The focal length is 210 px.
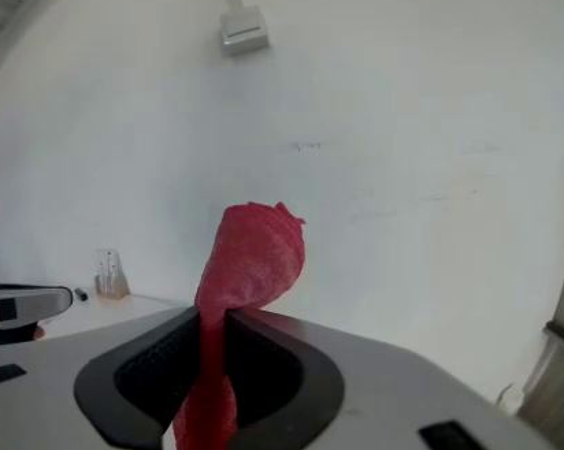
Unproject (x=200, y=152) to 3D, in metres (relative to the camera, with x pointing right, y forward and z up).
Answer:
(-0.167, 0.393, 0.154)

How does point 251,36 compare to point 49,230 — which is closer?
point 251,36

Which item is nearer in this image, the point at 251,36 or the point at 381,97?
the point at 251,36

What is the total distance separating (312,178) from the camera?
0.40m

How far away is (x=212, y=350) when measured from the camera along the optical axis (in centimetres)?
9.6

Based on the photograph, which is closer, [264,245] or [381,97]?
[264,245]

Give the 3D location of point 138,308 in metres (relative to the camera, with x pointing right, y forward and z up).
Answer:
(-0.349, 0.431, -0.228)

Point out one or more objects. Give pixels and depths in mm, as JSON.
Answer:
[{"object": "cloth", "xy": [252, 253], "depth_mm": 114}]

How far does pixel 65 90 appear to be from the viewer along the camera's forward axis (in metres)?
0.34

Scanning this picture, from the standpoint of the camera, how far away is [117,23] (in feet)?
0.99

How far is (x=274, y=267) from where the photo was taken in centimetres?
11.8

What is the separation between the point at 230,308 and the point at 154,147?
45.1 cm

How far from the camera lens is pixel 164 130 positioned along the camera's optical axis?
38.2 cm

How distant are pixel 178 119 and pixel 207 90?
9.1 cm

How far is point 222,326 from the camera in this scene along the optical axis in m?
0.10

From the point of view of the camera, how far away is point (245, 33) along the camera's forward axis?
29.9cm

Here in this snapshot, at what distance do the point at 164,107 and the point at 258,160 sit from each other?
25.4cm

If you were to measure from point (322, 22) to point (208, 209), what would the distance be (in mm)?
474
